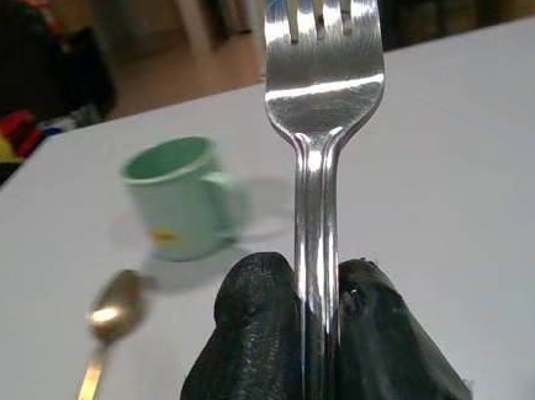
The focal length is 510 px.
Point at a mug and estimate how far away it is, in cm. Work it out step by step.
Pixel: (191, 204)
Opposite edges: (142, 217), (235, 177)
Apparent size = √((235 − 142)² + (217 − 177)²) = 101 px
Physical size ≈ 7.7 cm
Depth = focal length × physical size / apparent size = 510 × 7.7 / 101 = 38.9 cm
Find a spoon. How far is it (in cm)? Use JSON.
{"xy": [115, 316], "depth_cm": 35.9}
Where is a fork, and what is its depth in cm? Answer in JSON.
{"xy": [326, 64], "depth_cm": 12.1}
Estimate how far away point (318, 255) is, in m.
0.094
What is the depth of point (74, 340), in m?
0.374
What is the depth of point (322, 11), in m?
0.125
